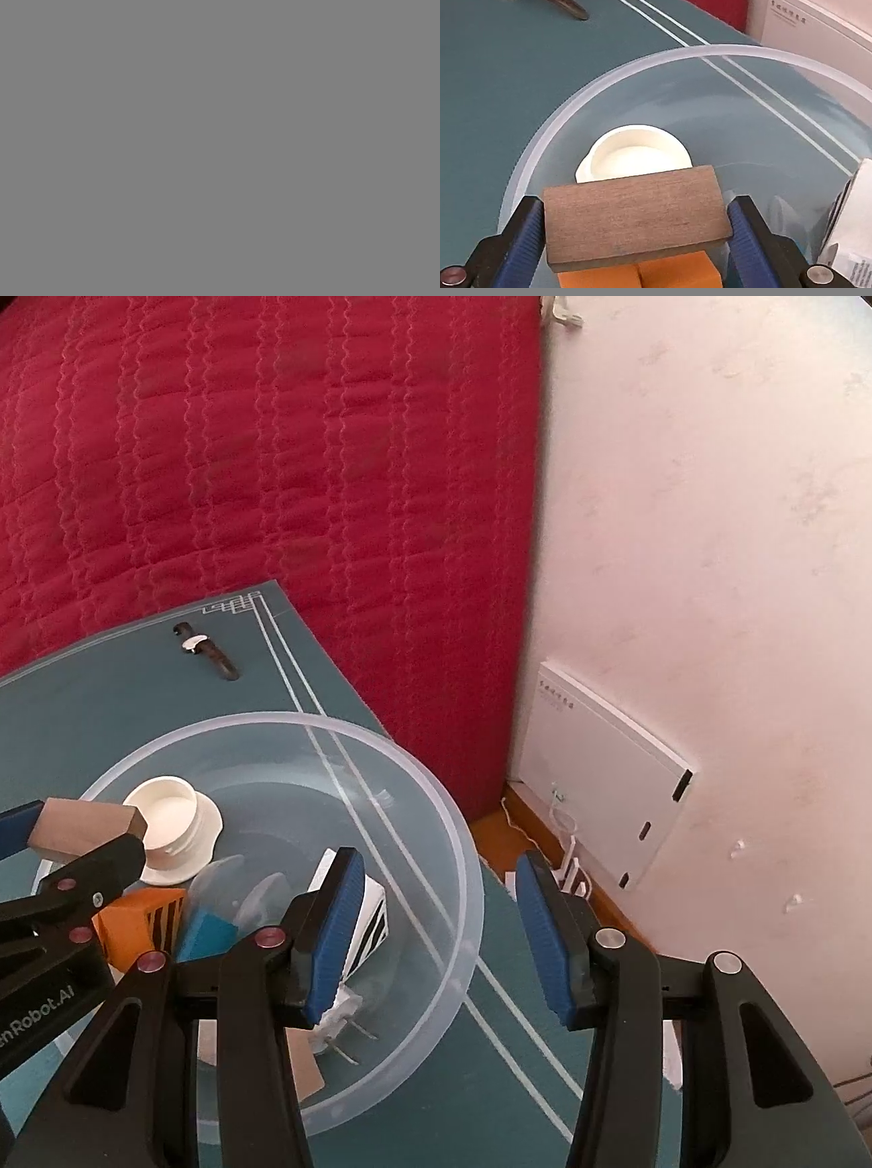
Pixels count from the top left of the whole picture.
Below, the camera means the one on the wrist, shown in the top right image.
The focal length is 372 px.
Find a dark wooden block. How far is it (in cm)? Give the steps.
Pixel: (635, 222)
Edge pixels: (545, 231), (726, 207)
Span in the image = √((726 − 545)² + (231 − 207)²) = 183 px
Physical span ≈ 5.7 cm
Distance = focal length × physical span / span in the image = 372 × 5.7 / 183 = 11.6 cm
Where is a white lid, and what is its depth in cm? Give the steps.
Pixel: (635, 159)
Edge pixels: (585, 157), (681, 143)
Span in the image = √((681 − 585)² + (157 − 143)²) = 97 px
Physical span ≈ 4.7 cm
Distance = focal length × physical span / span in the image = 372 × 4.7 / 97 = 18.0 cm
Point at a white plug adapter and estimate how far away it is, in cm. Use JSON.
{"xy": [871, 210], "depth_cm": 14.8}
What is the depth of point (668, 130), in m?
0.220
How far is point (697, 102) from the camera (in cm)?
22.6
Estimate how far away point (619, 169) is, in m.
0.175
